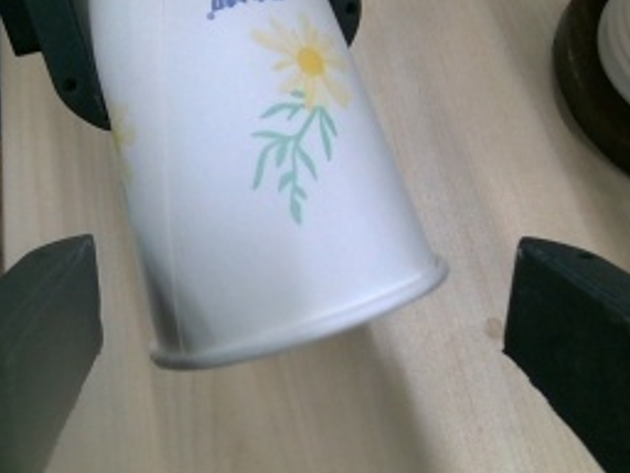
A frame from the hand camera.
sensor-to-point at <220, 235> distance (cm): 8.8
further back: the point at <129, 407> or the point at <311, 213>: point at <129, 407>
depth at the point at <38, 72> (cm): 19.6
nearer item, the point at <119, 227> vs the point at <503, 13>: point at <119, 227>
viewer distance to the point at <311, 107> (cm): 9.3
